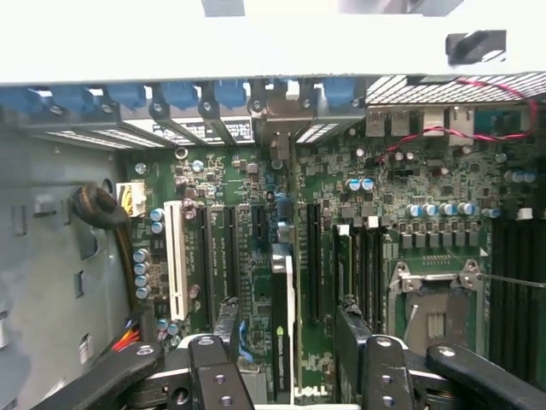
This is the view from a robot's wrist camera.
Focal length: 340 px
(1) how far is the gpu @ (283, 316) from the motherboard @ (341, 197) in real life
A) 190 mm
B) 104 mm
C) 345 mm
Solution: B
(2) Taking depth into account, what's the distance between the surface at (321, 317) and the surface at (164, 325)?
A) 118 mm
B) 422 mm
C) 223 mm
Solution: A
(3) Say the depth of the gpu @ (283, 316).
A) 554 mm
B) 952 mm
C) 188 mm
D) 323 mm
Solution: C
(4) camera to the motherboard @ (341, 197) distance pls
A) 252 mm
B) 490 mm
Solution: A
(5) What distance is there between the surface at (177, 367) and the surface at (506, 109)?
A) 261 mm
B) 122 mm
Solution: A
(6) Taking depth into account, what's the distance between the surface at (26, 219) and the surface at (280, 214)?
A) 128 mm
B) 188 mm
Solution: A
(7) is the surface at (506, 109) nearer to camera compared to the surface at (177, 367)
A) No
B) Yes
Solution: A
